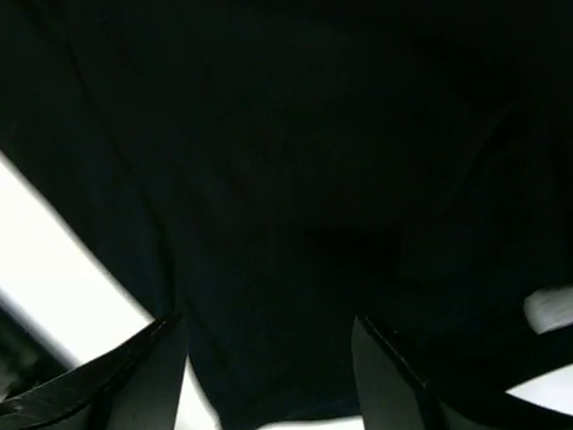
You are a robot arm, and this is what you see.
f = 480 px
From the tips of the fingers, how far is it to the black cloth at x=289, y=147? My estimate: 6.9 cm.
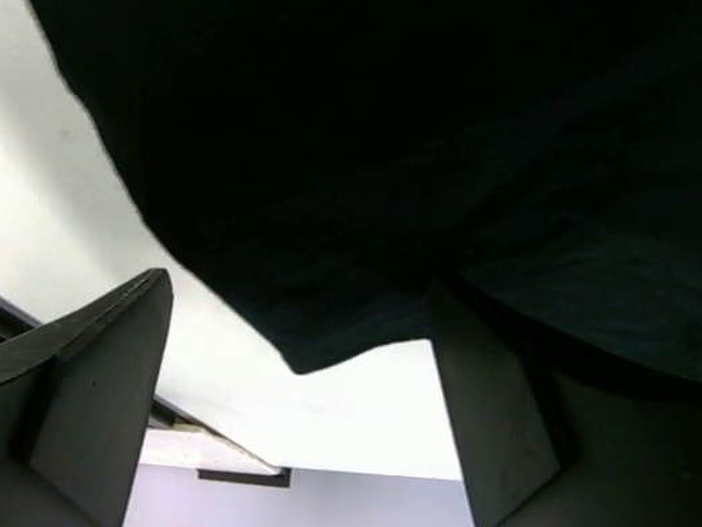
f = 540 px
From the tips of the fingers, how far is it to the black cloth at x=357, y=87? My estimate: 7.5 cm.
